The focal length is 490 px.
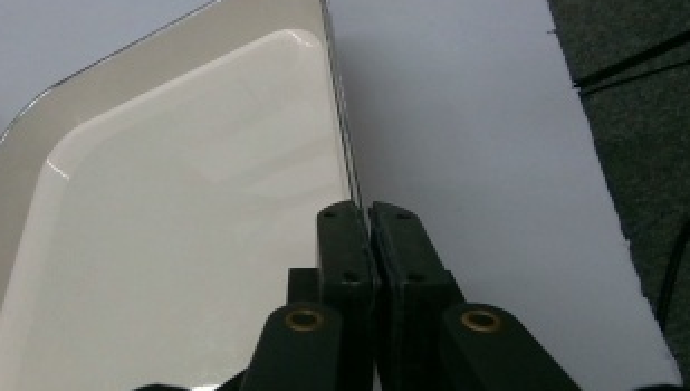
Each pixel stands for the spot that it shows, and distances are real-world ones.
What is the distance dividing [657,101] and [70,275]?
90.3cm

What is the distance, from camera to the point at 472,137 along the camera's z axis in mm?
150

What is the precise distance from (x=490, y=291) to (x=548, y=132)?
0.166 feet

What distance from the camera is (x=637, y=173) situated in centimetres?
76.8

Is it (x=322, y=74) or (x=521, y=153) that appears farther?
(x=322, y=74)

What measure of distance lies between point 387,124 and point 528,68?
1.84 inches

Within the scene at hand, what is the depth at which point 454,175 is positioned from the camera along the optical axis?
0.145 meters

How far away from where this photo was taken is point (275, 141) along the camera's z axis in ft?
0.556

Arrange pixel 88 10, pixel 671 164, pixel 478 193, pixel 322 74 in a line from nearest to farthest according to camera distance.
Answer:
pixel 478 193
pixel 322 74
pixel 88 10
pixel 671 164

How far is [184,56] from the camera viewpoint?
19.8 cm

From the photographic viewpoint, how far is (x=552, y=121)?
0.144 metres

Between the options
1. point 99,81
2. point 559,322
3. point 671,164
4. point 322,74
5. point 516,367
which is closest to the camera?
point 516,367

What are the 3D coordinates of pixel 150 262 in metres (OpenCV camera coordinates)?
(-0.067, 0.023, 0.164)

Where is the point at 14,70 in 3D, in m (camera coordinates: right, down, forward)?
(-0.176, -0.067, 0.250)

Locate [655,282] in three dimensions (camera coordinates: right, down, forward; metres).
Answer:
(0.432, 0.122, 0.691)

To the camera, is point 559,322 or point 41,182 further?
point 41,182

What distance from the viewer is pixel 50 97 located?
0.668 ft

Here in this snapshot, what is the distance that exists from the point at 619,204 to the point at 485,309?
787mm

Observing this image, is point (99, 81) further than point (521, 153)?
Yes

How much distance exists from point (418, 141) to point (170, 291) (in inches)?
3.66

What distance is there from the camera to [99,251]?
17.4 cm

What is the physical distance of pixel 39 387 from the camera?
0.506 ft

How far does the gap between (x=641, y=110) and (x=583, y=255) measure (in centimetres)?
82.6
